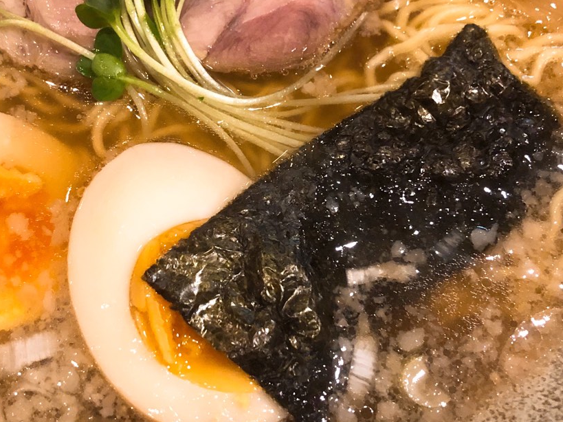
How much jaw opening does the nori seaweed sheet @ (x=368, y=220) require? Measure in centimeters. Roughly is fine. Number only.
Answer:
3
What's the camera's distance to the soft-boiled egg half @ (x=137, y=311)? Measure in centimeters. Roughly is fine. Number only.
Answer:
16
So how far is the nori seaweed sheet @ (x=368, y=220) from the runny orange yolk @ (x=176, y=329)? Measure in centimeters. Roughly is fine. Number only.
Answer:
4
